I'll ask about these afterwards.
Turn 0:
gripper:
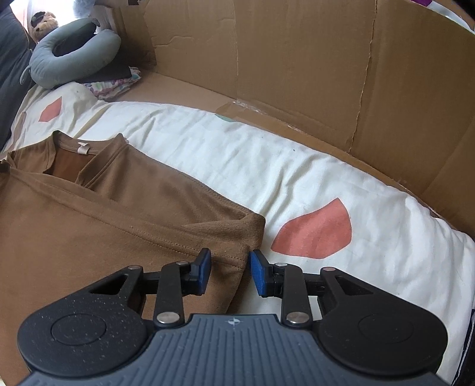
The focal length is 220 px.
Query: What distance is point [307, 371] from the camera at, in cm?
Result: Around 3.7 centimeters
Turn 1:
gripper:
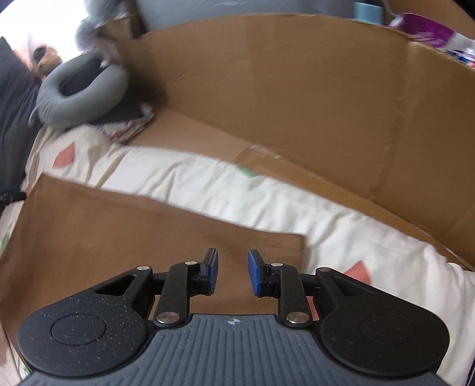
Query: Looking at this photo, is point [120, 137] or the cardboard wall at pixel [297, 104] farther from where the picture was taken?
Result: Point [120, 137]
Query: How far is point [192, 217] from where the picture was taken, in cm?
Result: Around 26.4 centimeters
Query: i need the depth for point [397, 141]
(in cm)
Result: Around 17.4 centimeters
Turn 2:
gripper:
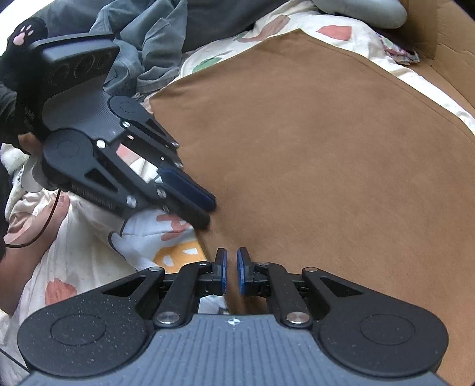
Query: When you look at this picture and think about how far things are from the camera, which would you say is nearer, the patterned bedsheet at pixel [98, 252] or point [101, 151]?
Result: Point [101, 151]
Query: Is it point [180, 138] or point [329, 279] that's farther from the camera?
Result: Point [180, 138]
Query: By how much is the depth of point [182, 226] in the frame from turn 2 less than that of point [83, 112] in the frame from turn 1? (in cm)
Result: 19.0 centimeters
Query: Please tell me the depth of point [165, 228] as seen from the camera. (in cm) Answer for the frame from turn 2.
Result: Around 20.4 centimeters
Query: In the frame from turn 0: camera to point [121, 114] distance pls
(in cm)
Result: Around 33.5 centimeters
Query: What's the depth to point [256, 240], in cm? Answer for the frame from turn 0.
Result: Around 17.0 centimeters
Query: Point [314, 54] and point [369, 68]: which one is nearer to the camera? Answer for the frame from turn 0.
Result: Point [369, 68]
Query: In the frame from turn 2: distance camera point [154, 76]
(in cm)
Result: Around 39.4 centimeters
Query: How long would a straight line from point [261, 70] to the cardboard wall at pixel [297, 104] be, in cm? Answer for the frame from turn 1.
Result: Around 6.8 centimeters
